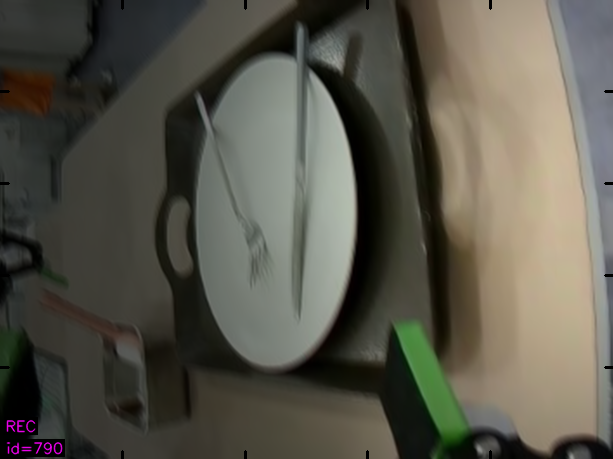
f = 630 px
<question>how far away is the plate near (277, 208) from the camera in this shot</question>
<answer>about 519 mm</answer>
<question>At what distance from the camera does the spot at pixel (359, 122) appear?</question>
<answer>about 445 mm</answer>
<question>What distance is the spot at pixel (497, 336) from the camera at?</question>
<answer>about 347 mm</answer>
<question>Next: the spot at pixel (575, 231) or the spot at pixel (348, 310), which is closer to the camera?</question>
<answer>the spot at pixel (575, 231)</answer>
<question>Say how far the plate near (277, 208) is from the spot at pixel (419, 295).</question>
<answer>about 168 mm</answer>
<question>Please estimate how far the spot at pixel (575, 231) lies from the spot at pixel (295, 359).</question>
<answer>about 248 mm</answer>
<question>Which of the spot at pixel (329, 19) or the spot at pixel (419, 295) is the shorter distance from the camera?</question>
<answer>the spot at pixel (419, 295)</answer>
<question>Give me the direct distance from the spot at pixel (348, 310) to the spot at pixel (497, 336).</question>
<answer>about 135 mm</answer>
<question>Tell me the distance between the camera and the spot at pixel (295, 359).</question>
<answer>about 478 mm</answer>
